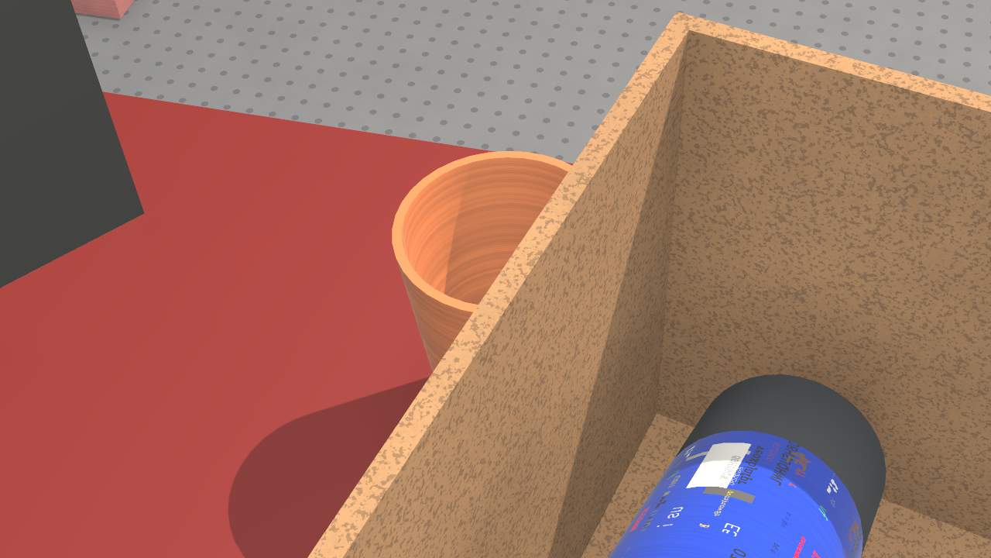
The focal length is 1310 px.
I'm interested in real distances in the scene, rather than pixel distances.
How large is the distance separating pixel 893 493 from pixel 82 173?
0.899 ft

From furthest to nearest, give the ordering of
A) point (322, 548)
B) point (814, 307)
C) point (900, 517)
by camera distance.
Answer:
point (900, 517)
point (814, 307)
point (322, 548)

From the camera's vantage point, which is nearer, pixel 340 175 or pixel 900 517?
pixel 900 517

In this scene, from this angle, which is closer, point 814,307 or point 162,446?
point 814,307

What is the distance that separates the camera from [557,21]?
65.32 inches

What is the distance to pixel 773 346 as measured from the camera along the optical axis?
1.331ft

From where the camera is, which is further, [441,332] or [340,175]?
[340,175]

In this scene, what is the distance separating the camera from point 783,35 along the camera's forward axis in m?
1.622

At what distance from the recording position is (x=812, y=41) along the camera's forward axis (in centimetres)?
161.1

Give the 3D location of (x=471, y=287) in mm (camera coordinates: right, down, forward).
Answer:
(-8, 3, 453)

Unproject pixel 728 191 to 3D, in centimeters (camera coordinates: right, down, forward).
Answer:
(6.5, -2.5, 36.9)

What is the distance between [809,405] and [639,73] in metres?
0.121

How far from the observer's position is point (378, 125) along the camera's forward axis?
60.70 inches

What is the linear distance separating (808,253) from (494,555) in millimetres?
124

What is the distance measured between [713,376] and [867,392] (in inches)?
2.04

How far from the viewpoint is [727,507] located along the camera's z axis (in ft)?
1.087

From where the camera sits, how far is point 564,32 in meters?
1.643

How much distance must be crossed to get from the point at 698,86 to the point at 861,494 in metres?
0.124

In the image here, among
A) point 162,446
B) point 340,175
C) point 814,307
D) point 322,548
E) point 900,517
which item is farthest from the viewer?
point 340,175

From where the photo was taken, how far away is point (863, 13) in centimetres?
164.3

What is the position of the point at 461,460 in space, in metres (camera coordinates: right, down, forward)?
(-0.007, 0.039, 0.282)

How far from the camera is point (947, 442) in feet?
1.309

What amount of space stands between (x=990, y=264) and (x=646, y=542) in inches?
4.59
